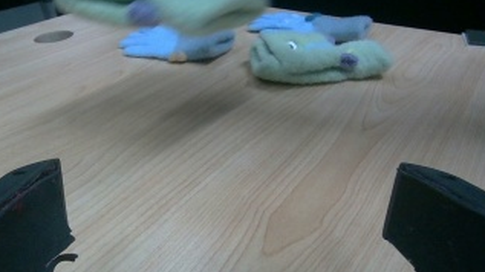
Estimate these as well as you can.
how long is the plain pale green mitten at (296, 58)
11.5 centimeters
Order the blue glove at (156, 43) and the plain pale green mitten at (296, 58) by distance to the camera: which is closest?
the plain pale green mitten
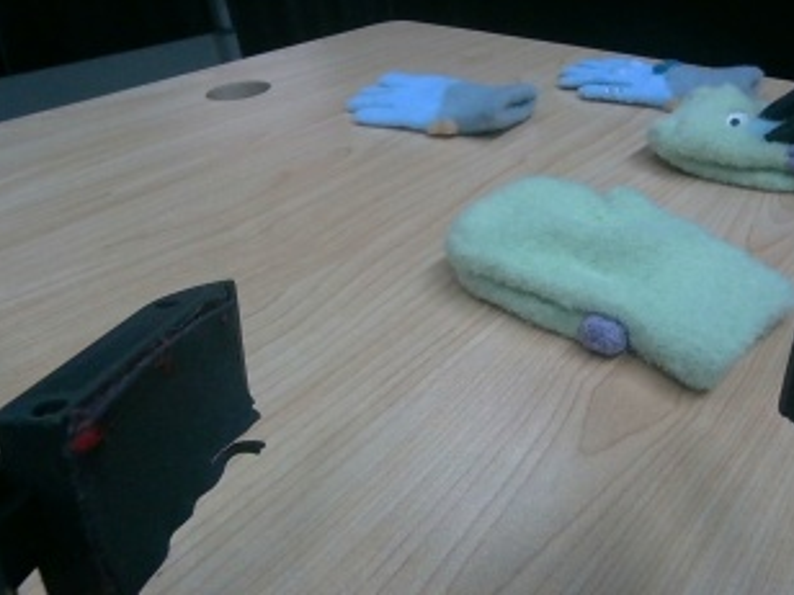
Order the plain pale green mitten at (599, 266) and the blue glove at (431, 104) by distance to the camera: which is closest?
the plain pale green mitten
